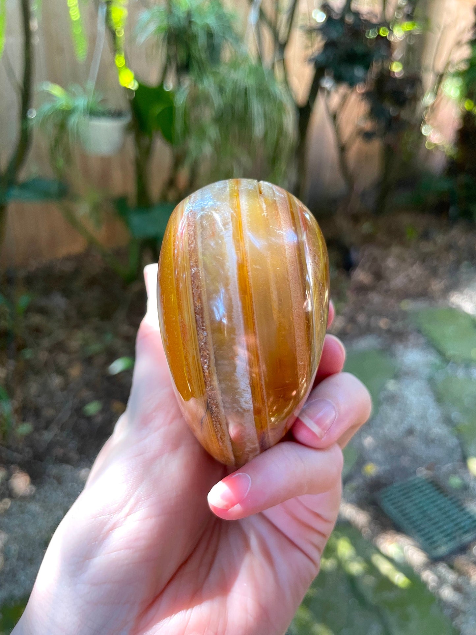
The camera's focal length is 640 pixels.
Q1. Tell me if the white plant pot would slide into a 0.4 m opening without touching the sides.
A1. Yes.

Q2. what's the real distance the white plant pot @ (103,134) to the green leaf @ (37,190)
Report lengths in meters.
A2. About 0.27 m.

